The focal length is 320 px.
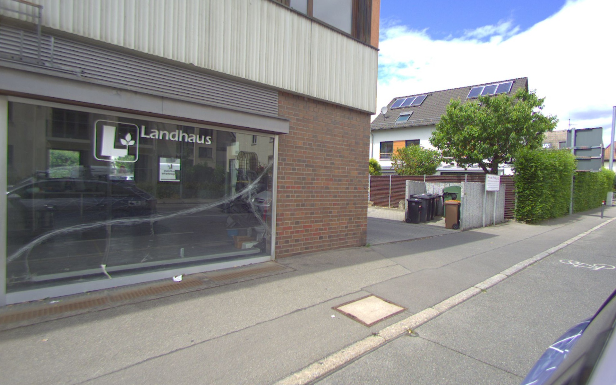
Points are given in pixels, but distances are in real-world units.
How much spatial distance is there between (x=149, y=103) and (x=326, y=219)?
392 cm

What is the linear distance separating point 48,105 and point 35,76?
1.44 feet

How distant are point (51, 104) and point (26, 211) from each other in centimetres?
572

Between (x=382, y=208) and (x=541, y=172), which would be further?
(x=382, y=208)

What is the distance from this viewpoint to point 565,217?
15.1 metres

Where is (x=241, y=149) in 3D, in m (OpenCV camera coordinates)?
(-2.38, -1.45, 12.04)

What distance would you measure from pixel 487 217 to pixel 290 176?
913 cm

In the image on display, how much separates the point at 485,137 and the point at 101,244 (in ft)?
50.0

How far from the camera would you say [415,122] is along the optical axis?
1117 inches

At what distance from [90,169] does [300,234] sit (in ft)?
36.4

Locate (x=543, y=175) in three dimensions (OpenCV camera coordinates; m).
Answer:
(9.73, -0.53, 12.91)

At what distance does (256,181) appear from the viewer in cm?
554

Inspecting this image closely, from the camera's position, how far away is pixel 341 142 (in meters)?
6.84

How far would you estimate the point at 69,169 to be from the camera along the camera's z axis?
12714 millimetres

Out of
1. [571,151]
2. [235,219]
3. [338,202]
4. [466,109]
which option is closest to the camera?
[338,202]

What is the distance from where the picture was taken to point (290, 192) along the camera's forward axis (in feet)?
19.8

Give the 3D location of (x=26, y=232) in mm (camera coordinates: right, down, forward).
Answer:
(-6275, 953, 7200)

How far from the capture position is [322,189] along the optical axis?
258 inches

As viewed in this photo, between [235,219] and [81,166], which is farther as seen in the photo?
[81,166]

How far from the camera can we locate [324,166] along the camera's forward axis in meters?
6.55

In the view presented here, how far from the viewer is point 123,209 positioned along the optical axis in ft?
43.5

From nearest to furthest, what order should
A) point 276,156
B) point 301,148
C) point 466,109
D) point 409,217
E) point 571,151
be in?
1. point 276,156
2. point 301,148
3. point 409,217
4. point 466,109
5. point 571,151

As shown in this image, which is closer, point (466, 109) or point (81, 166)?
point (81, 166)
